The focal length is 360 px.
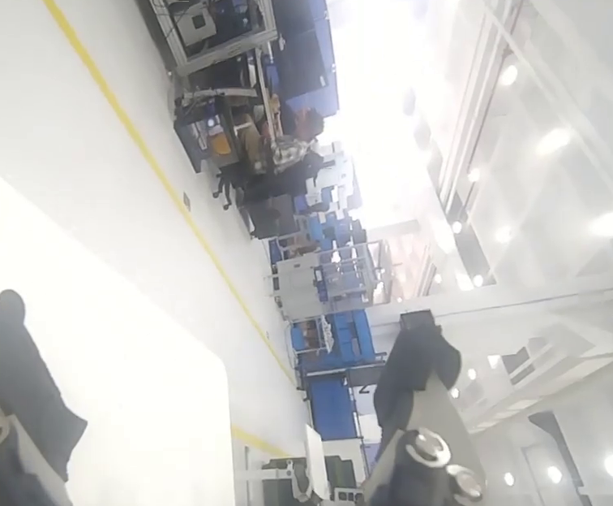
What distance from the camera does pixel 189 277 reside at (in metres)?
2.52

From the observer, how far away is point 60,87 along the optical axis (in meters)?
1.55

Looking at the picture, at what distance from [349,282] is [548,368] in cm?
293.8

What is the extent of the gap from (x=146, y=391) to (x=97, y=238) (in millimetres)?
1287

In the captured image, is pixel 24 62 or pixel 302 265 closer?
pixel 24 62

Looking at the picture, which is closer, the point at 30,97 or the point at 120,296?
the point at 120,296

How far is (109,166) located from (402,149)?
539.1cm

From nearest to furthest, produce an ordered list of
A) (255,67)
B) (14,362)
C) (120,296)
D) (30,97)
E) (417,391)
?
(14,362)
(417,391)
(120,296)
(30,97)
(255,67)

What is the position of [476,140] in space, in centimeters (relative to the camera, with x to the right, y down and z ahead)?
(240.3, -156.8, 669.0)

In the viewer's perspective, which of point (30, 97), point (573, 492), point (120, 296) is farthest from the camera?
point (573, 492)

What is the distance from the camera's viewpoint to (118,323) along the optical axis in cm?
45.9

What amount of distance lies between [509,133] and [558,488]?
5082mm

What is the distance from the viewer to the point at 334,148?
17.237ft

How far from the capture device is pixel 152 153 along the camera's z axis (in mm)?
2357

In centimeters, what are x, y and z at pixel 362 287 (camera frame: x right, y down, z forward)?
(77.4, 60.3, 584.8)

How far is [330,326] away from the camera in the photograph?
602.2 cm

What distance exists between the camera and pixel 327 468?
2776 millimetres

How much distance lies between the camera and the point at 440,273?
268.03 inches

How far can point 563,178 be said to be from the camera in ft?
18.84

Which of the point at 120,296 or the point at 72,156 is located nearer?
the point at 120,296

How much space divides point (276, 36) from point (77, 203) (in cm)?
227.4

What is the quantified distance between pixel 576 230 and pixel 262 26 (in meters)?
4.78

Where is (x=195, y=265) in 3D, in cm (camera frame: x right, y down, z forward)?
(-86.8, 11.0, 269.6)
